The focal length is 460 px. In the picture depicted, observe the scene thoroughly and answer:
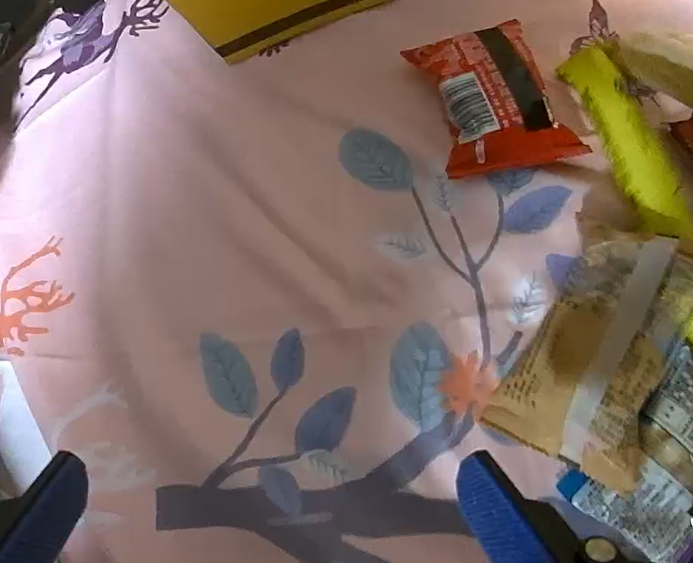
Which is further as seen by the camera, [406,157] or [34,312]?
[34,312]

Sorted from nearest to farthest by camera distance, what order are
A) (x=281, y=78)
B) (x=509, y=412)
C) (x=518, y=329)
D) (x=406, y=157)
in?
(x=509, y=412) < (x=518, y=329) < (x=406, y=157) < (x=281, y=78)

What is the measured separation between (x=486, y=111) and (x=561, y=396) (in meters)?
0.114

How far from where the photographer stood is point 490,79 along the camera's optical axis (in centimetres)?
17.4

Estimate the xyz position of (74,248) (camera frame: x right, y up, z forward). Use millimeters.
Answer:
(-182, 26, 268)

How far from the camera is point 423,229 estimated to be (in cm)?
19.2

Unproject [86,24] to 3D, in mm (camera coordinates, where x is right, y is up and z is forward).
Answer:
(-258, 285, 368)

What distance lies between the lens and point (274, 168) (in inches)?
8.92

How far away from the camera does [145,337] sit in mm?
226

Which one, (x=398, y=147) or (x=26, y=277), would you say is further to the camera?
(x=26, y=277)

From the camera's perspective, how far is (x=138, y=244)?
9.68 inches

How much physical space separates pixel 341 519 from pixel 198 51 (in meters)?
0.299

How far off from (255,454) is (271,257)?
92 millimetres

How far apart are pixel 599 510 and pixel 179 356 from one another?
0.671ft

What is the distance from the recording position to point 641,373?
0.120 metres

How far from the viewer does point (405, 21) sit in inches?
8.89

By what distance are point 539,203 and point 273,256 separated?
0.123m

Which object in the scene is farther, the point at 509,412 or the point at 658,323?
the point at 509,412

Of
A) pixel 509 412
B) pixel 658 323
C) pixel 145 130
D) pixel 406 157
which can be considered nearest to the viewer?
pixel 658 323

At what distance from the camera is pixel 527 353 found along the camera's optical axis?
145 millimetres

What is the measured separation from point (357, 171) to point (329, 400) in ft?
0.344

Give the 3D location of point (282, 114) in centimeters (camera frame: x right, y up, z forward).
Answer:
(-3.2, 9.1, 23.5)

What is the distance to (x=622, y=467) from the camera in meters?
0.121
